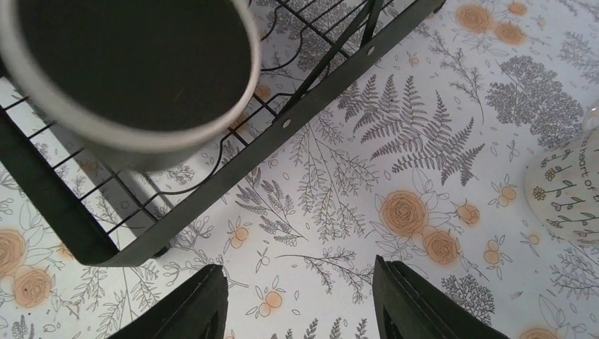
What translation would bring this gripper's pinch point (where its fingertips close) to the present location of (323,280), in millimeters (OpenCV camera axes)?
(16, 52, 146)

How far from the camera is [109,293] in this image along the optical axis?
232 millimetres

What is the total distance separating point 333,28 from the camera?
31.8 centimetres

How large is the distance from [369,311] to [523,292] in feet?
0.42

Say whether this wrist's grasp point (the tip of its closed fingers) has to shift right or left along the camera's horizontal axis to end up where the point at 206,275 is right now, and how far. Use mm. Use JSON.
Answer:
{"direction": "left", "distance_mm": 28}

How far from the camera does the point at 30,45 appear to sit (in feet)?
0.31

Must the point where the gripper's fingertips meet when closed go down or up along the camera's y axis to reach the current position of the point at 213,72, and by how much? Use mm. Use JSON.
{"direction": "up", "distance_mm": 74}

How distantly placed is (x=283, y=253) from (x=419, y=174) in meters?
0.14

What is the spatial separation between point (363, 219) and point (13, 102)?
0.34 meters

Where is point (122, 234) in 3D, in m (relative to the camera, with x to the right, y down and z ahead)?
(-0.146, 0.051, 0.246)

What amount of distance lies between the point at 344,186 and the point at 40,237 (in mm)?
253

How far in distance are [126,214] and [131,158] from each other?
6.59 inches

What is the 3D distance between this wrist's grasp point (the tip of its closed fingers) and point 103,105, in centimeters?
9.0

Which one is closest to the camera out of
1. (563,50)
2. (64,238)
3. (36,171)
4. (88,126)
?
(88,126)

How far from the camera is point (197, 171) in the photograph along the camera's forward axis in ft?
0.87

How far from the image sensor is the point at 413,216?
10.25 inches

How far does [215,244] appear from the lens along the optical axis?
0.811ft

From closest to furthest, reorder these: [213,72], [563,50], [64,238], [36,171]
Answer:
1. [213,72]
2. [64,238]
3. [36,171]
4. [563,50]

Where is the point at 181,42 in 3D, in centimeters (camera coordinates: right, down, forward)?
(-4.7, -5.1, 11.9)

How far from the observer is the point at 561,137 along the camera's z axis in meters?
0.29

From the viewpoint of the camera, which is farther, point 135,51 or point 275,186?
point 275,186

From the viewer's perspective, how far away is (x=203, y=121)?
0.12 meters

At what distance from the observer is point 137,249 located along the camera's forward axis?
0.624 ft

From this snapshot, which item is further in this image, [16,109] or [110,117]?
[16,109]

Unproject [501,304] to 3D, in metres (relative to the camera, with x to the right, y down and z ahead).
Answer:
(0.161, 0.106, 0.241)

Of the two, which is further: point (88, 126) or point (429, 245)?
point (429, 245)

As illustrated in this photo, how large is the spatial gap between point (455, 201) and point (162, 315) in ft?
0.86
